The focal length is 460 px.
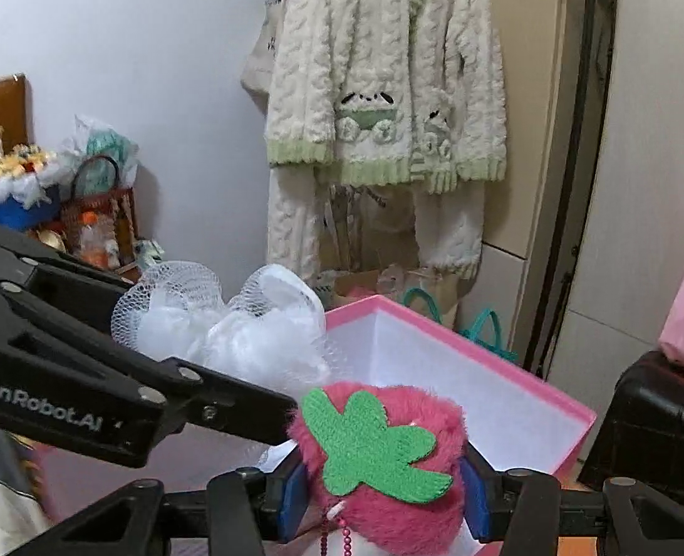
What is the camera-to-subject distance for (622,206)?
2.723ft

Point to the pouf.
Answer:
[238,328]

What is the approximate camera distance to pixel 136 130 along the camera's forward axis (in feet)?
4.062

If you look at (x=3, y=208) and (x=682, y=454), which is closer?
(x=682, y=454)

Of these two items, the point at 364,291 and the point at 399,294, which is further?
the point at 364,291

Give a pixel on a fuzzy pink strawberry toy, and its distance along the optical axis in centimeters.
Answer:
(389, 509), 11.2 centimeters

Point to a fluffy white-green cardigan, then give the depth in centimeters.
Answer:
[389, 64], 86.2 centimeters

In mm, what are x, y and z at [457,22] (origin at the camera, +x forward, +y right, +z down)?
(915, 241, -583)

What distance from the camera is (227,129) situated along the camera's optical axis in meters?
1.408

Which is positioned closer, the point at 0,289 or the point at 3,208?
the point at 0,289

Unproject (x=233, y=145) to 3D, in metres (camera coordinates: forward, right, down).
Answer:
(1.440, -0.348, -0.431)

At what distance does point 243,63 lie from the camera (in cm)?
134.8

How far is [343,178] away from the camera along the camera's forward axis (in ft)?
3.052

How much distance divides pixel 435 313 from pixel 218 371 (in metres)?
1.032

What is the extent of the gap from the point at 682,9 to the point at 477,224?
0.769 m

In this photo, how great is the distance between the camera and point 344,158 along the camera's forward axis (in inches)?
35.86

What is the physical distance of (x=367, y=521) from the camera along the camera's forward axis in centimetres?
11.3

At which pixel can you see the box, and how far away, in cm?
(539, 409), 28.5 cm

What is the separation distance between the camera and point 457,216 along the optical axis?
1.183 metres

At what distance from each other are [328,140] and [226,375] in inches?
30.06

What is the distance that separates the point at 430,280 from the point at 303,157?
0.478m
